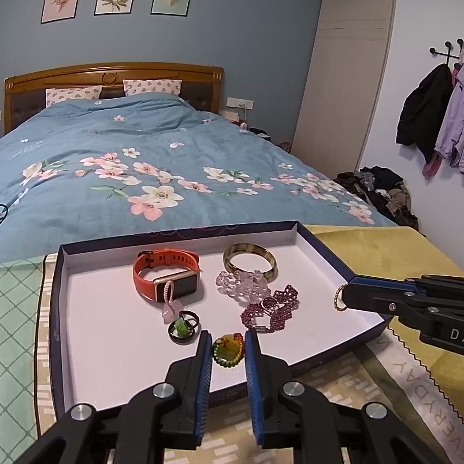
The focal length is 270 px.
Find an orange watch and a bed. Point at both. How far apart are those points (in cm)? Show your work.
Orange watch: at (166, 278), depth ≈ 23.6 cm
Bed: at (136, 174), depth ≈ 63.0 cm
Offset across the image ≈ 30.2 cm
Depth offset = 63.0 - 23.6 = 39.4 cm
Total distance = sqrt(offset across the image^2 + depth offset^2) = sqrt(30.2^2 + 39.4^2) = 49.6 cm
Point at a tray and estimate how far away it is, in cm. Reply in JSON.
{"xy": [119, 332], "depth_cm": 21.2}
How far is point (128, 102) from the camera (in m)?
1.497
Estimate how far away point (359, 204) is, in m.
0.826
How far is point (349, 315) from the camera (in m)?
0.273
